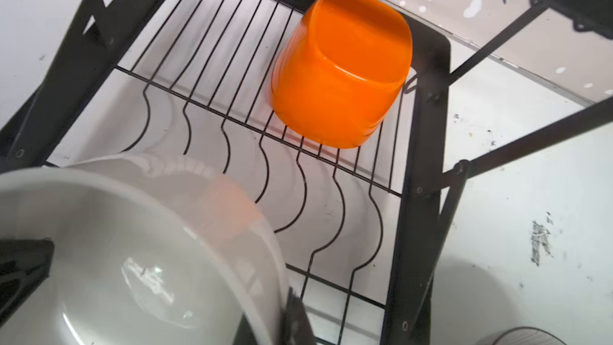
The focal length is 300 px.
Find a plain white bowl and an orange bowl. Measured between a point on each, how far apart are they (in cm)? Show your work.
Plain white bowl: at (118, 339), depth ≈ 12.1 cm
Orange bowl: at (340, 72), depth ≈ 21.5 cm
Offset in the image plane ≈ 16.1 cm
Depth offset = 21.5 - 12.1 = 9.4 cm
Straight-line distance = sqrt(offset in the image plane^2 + depth offset^2) = sqrt(16.1^2 + 9.4^2) = 18.6 cm
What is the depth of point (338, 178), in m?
0.282
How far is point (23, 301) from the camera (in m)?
0.104
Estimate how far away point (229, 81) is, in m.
0.296
